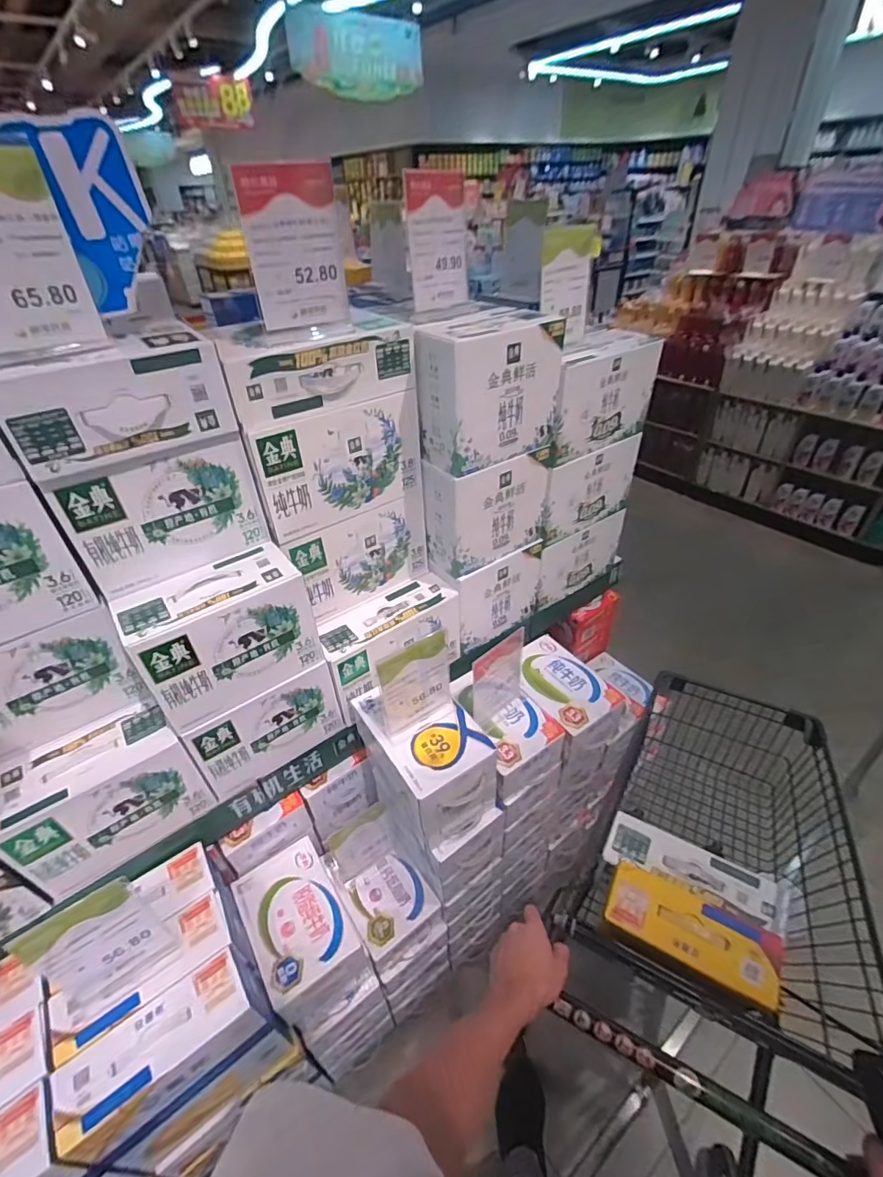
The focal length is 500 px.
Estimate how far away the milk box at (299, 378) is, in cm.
92.5
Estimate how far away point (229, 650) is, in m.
0.853
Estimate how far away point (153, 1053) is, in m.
0.793
